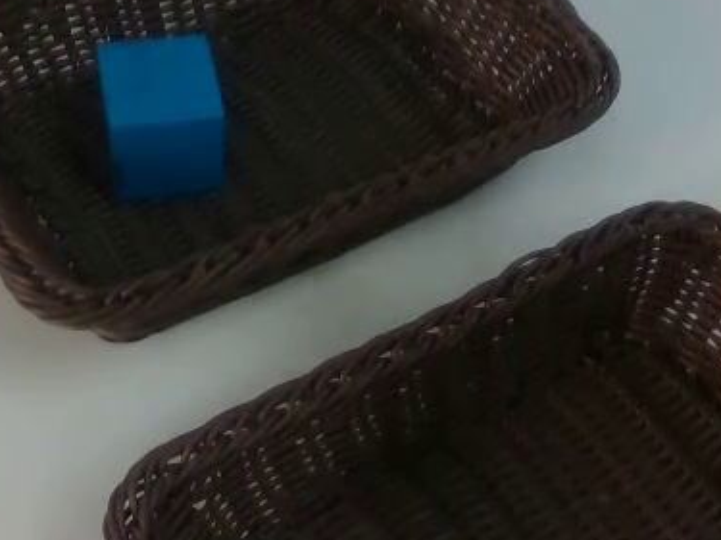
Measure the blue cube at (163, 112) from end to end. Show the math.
Real span ~ 6.8 cm
Edge pixels: (154, 40), (175, 194)
Span in pixels = sqrt((175 - 154)**2 + (194 - 40)**2) = 155 px
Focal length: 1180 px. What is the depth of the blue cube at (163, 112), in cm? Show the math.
Depth = focal length * real span / span in pixels = 1180 * 6.8 / 155 = 51.8 cm
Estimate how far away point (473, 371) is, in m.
0.48
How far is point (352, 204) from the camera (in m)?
0.48
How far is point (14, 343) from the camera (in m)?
0.51
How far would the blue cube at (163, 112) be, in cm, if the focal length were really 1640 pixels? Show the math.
Depth = focal length * real span / span in pixels = 1640 * 6.8 / 155 = 71.9 cm
